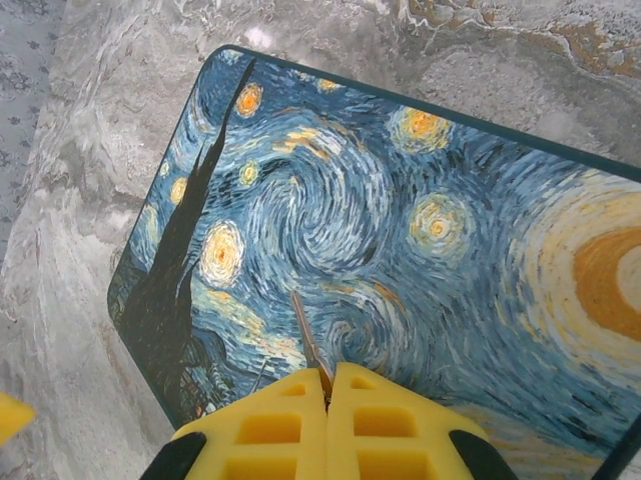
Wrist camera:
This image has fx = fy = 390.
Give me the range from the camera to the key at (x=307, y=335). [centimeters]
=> 10.7
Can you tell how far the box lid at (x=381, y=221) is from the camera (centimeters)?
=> 9.9
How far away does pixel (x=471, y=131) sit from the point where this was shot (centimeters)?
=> 8.9
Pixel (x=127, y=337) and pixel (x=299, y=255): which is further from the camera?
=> pixel (x=127, y=337)
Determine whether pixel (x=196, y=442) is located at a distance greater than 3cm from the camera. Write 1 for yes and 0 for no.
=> 1
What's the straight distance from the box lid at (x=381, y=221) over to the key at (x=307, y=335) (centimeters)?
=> 3.7
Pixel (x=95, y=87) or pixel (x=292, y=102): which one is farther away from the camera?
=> pixel (x=95, y=87)
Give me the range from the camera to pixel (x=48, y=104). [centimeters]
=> 51.5
